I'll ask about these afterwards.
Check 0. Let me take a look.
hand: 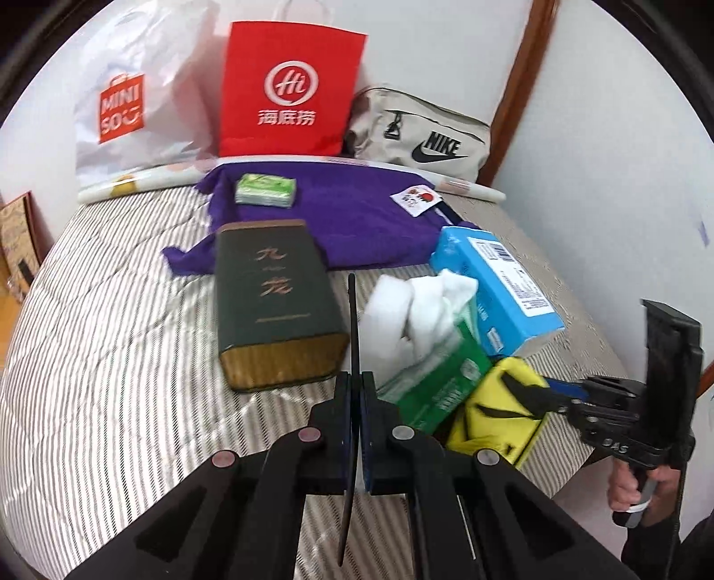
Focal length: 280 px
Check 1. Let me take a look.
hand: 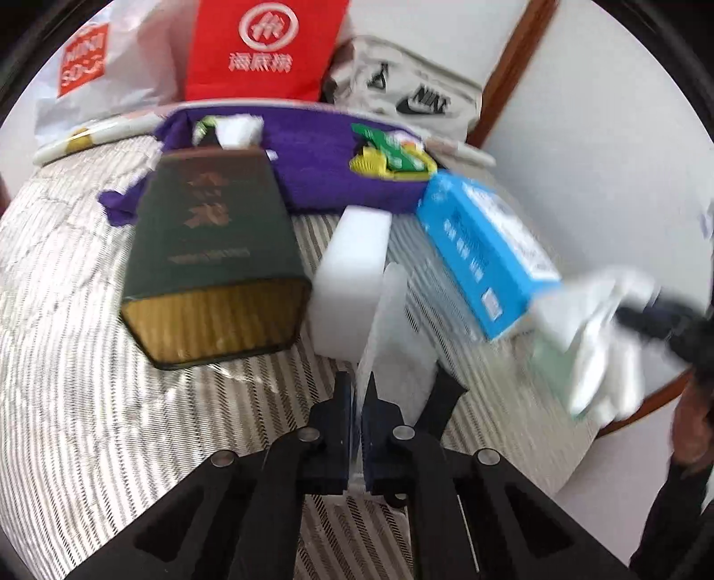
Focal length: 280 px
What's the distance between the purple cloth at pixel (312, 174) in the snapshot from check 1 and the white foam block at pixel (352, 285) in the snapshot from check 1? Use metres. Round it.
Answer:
0.12
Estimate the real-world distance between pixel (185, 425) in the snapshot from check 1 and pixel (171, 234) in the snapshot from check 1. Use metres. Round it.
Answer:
0.09
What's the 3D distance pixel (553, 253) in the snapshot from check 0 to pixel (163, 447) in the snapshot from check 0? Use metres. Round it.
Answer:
0.83
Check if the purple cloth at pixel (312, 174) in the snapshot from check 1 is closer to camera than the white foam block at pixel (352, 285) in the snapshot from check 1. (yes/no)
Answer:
No.
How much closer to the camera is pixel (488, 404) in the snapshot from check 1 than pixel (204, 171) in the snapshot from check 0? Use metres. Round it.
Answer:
0.16
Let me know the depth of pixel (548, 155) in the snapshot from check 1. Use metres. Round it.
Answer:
0.47
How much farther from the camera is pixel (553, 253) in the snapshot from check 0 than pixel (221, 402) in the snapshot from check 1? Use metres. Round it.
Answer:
0.45
